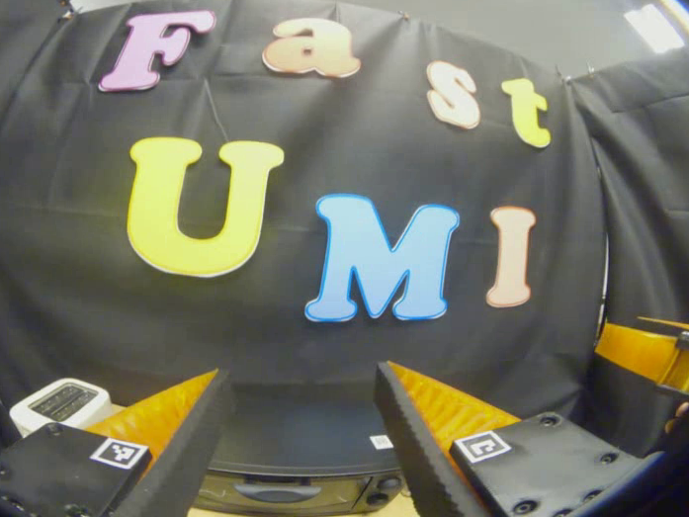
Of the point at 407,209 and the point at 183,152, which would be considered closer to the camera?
the point at 183,152

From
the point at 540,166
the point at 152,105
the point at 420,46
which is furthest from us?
the point at 540,166

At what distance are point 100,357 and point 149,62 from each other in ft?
2.810

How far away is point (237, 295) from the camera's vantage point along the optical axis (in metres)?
0.651

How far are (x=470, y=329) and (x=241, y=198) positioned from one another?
2.296 ft

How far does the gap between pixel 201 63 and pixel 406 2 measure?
2.067 feet

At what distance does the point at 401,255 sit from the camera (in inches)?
28.54

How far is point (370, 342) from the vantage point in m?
0.744

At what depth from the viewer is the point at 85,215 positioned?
0.537m

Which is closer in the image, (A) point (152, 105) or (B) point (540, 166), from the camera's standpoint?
(A) point (152, 105)

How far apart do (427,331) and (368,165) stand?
48.4 centimetres

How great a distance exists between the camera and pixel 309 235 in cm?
66.8

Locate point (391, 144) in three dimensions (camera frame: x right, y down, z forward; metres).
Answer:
(0.116, -0.290, 0.675)

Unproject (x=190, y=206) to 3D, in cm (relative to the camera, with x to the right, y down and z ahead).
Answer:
(-32.7, -12.4, 60.6)

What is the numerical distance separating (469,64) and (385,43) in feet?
0.814

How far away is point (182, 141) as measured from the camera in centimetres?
56.0

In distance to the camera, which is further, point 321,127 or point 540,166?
point 540,166

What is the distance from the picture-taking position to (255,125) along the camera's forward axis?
23.68 inches

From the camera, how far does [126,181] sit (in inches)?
21.69

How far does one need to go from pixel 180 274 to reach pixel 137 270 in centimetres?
10.4

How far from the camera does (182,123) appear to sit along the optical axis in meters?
0.560

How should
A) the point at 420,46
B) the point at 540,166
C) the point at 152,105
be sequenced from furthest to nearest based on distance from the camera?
the point at 540,166 > the point at 420,46 > the point at 152,105

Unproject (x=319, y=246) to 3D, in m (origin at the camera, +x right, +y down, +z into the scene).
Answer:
(-0.053, -0.029, 0.677)
